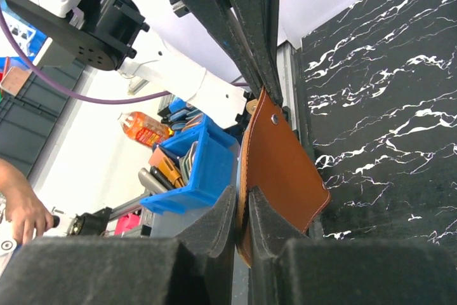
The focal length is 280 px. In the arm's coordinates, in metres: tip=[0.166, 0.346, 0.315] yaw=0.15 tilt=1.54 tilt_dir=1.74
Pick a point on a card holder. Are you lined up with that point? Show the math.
Card holder: pixel (282, 164)
Where the gripper would land, going straight down: (402, 283)
Offset right in the image ≈ 0.008 m (measured parallel to the ground, though from here the point appears left of the landing spot)
Offset up in the image ≈ 0.029 m
Image right, in the arm's axes = (cos(yaw), sin(yaw)) = (cos(0.15), sin(0.15)) = (0.989, 0.149)
Image up, in the arm's axes = (-sin(yaw), cos(yaw)) = (-0.149, 0.989)
Move = offset right × image right + offset up × image up = 0.008 × (0.989, 0.149) + 0.029 × (-0.149, 0.989) = (0.004, 0.030) m
Goal = tip + move = (0.166, 0.346) + (0.004, 0.030) = (0.170, 0.376) m
Distance to move = √(0.004² + 0.030²) = 0.030 m
Lined up (within 0.02 m)? 0.030 ≥ 0.02, so no
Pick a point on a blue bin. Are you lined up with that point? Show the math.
Blue bin: pixel (198, 167)
Where the gripper would land, going straight down: (402, 283)
Offset right in the image ≈ -0.286 m
Offset up in the image ≈ 0.253 m
Image right, in the arm's axes = (cos(yaw), sin(yaw)) = (cos(0.15), sin(0.15)) = (0.989, 0.149)
Image up, in the arm's axes = (-sin(yaw), cos(yaw)) = (-0.149, 0.989)
Move = offset right × image right + offset up × image up = -0.286 × (0.989, 0.149) + 0.253 × (-0.149, 0.989) = (-0.321, 0.208) m
Goal = tip + move = (0.166, 0.346) + (-0.321, 0.208) = (-0.155, 0.554) m
Distance to move = √((-0.321)² + 0.208²) = 0.382 m
Lined up (within 0.02 m)? 0.382 ≥ 0.02, so no
